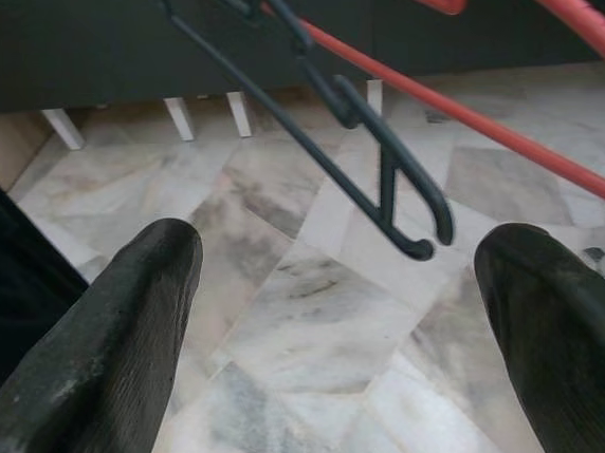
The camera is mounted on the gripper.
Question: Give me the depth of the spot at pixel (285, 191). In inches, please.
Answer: About 41.0 in

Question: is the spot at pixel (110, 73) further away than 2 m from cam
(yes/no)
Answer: No

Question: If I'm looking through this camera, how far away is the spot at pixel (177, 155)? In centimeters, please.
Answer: About 118.6 cm

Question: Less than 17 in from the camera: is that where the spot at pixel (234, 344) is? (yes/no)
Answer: No

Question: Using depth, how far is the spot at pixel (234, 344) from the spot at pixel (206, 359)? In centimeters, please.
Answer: About 5.6 cm

